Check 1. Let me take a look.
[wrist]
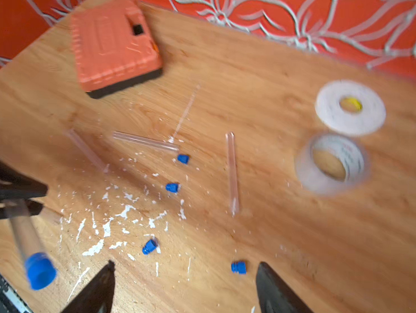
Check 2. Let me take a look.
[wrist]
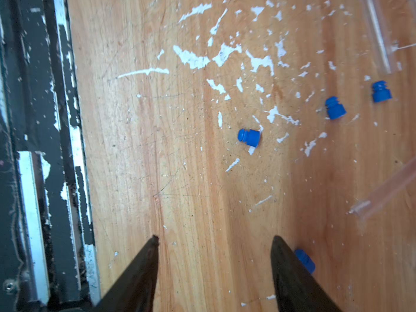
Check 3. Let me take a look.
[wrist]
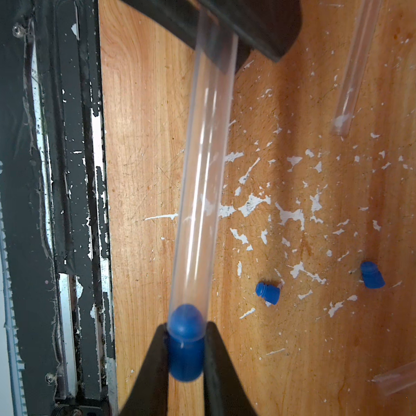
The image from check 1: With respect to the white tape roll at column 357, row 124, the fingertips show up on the left side of the frame.
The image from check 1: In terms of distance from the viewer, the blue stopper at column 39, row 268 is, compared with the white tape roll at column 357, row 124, closer.
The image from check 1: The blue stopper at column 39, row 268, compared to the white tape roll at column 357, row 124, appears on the left side in the image.
